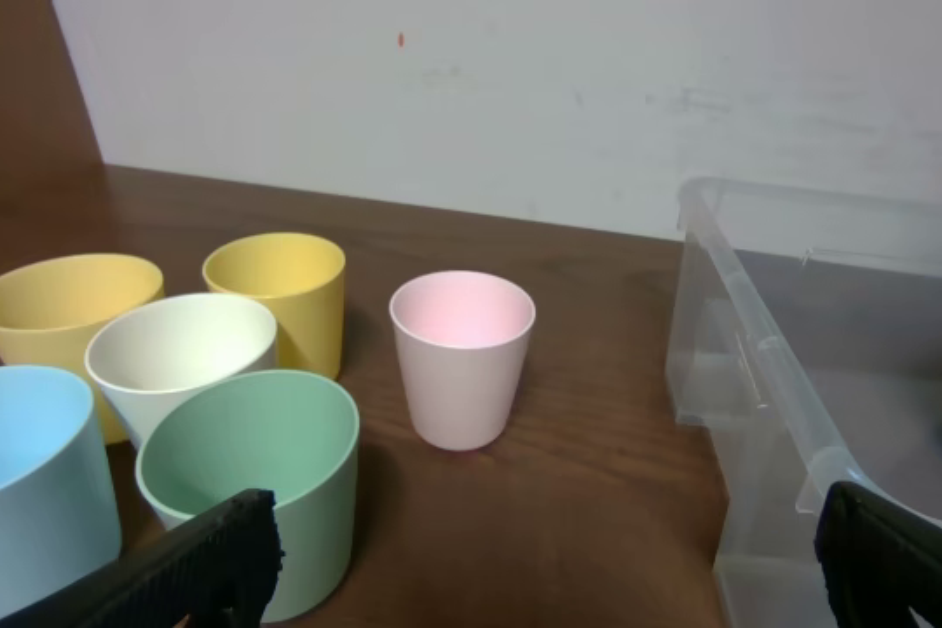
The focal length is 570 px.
[request] right or left: to end up in the horizontal centre of the frame, which way does the container at 838,288 move?
[reply] left
[request] Left or right in the image: which way should the yellow cup at 47,304 be moved to line up with the gripper?
[reply] right
[request] If the container at 838,288 is the reference, is the green cup at 260,433 closer to the camera or farther away?
[reply] closer
[request] To avoid a collision with the green cup at 260,433, should the gripper sidestep left or right?
[reply] right
[request] Left or right in the image: which way should the pink cup at 461,313 be moved to line up with the gripper?
[reply] right
